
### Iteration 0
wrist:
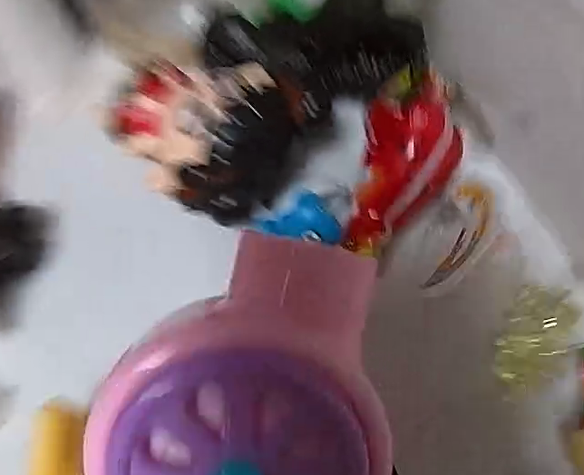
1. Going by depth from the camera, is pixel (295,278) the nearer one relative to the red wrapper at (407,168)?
Yep

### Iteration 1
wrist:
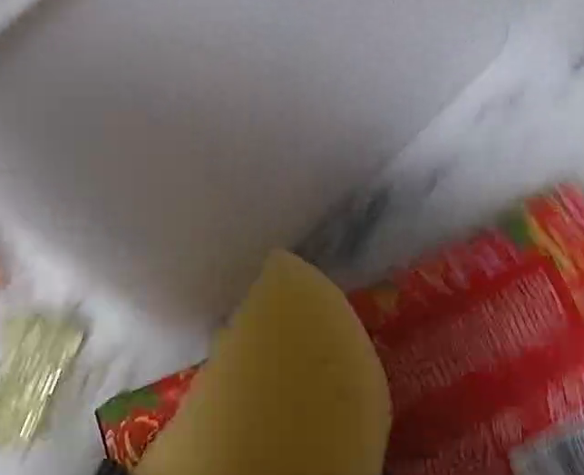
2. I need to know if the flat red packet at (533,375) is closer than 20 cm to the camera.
Yep
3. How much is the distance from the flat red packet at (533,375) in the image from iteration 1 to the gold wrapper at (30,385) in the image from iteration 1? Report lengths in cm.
13.9 cm
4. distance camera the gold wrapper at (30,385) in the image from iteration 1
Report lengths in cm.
14.8 cm
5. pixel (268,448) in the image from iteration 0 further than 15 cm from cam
Nope
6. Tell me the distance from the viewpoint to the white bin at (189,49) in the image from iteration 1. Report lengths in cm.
7.6 cm
